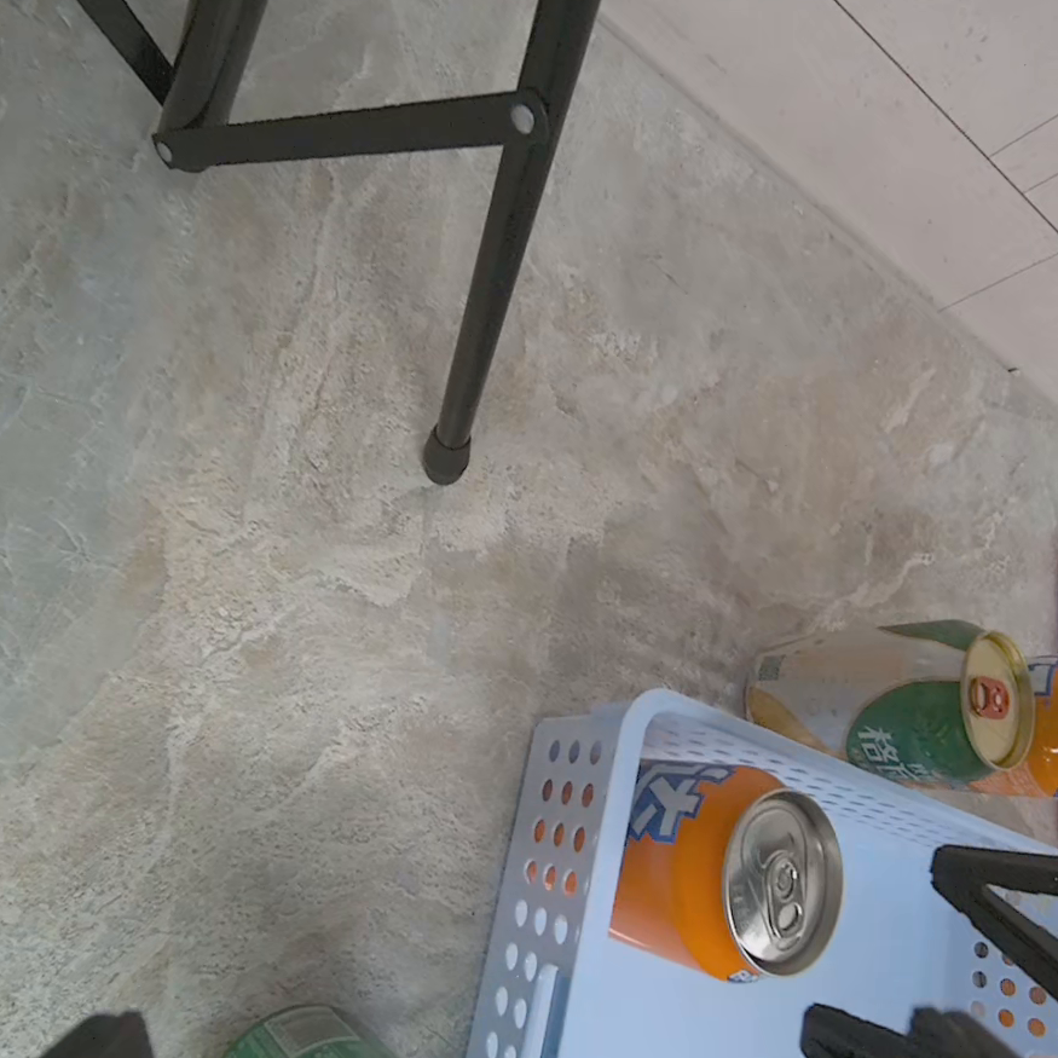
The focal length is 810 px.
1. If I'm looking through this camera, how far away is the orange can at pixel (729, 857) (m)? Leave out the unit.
0.25
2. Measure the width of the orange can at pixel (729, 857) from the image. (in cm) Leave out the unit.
7
